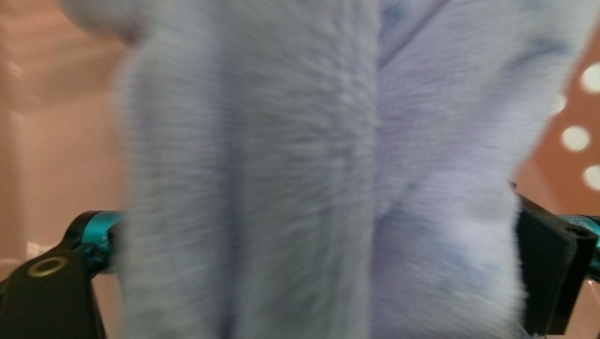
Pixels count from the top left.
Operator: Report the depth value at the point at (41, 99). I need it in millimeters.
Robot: Approximately 134 mm.
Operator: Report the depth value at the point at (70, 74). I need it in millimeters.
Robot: Approximately 138 mm.
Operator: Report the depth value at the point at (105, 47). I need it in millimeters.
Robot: Approximately 143 mm.
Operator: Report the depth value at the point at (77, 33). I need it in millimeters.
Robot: Approximately 143 mm.
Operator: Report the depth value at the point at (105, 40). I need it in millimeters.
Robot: Approximately 143 mm.
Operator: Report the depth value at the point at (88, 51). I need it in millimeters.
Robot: Approximately 141 mm.
